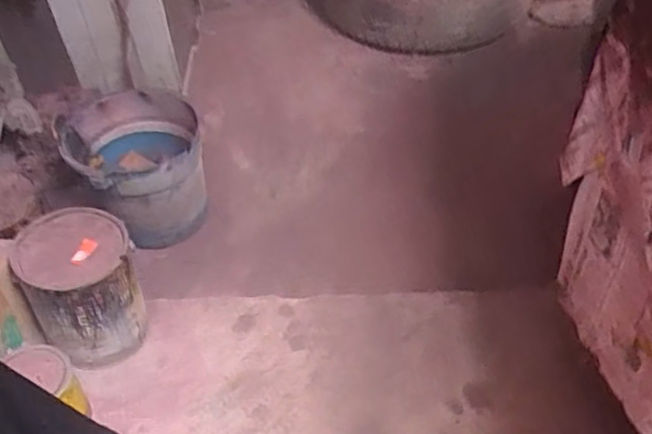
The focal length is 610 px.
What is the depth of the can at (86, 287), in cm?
91.9
